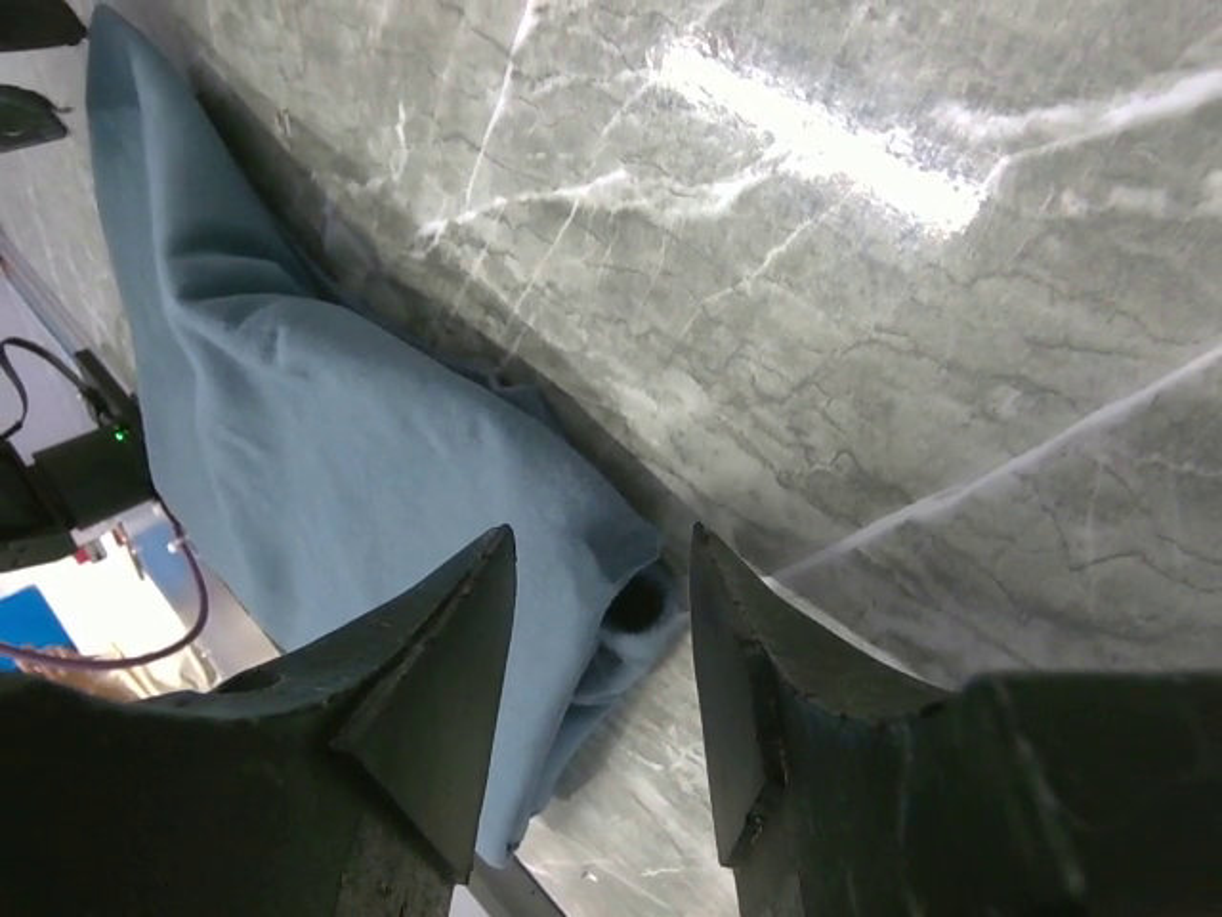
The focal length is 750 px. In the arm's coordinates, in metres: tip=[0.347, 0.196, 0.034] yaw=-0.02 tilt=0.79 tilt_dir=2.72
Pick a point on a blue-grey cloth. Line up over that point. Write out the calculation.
Blue-grey cloth: at (329, 459)
Where the gripper would land: (627, 527)
Error right in the picture ≈ -0.097 m
Error up in the picture ≈ -0.019 m, after correcting for the viewing angle (in raw pixels, the point is above the landing spot)
Picture right, in the arm's axes = (cos(yaw), sin(yaw)) = (cos(-0.02), sin(-0.02)) = (1.000, -0.020)
Picture up, in the arm's axes = (-sin(yaw), cos(yaw)) = (0.020, 1.000)
Move = error right × picture right + error up × picture up = -0.097 × (1.000, -0.020) + (-0.019) × (0.020, 1.000) = (-0.097, -0.017) m
New position = tip + move = (0.347, 0.196) + (-0.097, -0.017) = (0.250, 0.179) m
Length of the move = √((-0.097)² + (-0.017)²) = 0.098 m
Lined up already (within 0.02 m)? 0.098 ≥ 0.02, so no
